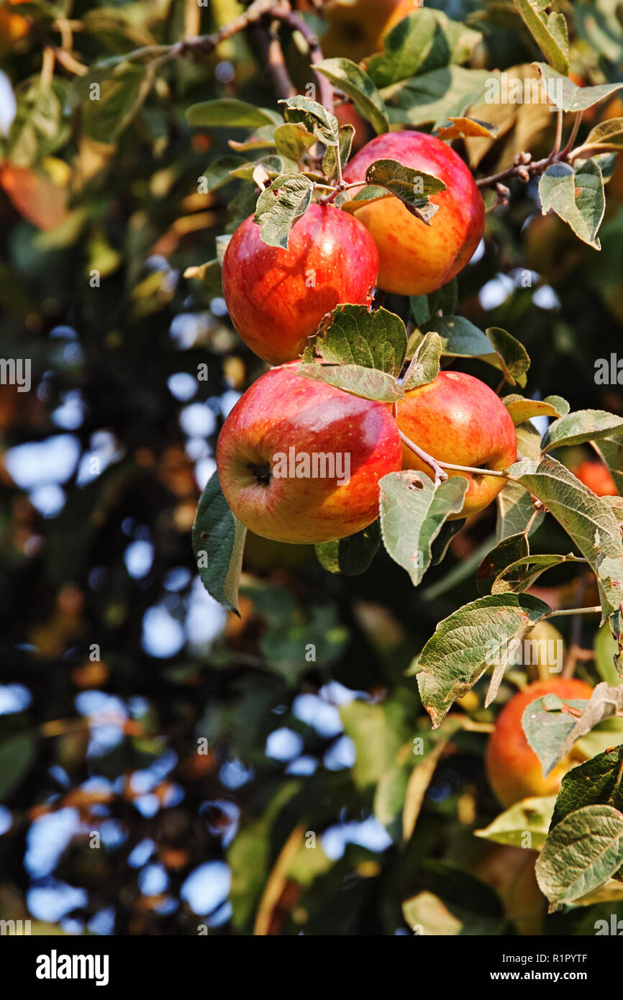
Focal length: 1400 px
From the image, estimate how long the apple cluster at pixel 336,413 really is. Report lengths in cm.
Measured end to end, the apple cluster at pixel 336,413 is approximately 17.3cm.

Ignore everything else; how wide is the apple cluster at pixel 336,413 (cm)?
For the apple cluster at pixel 336,413, the width is 11.7cm.

How broad is the red apple at pixel 310,451 (cm)?
In reality, the red apple at pixel 310,451 is 7.3cm wide.

Could you check which is nearer to the camera, the green leaf at pixel 218,545 or the apple cluster at pixel 336,413?
Of the green leaf at pixel 218,545 and the apple cluster at pixel 336,413, nearest the camera position is the apple cluster.

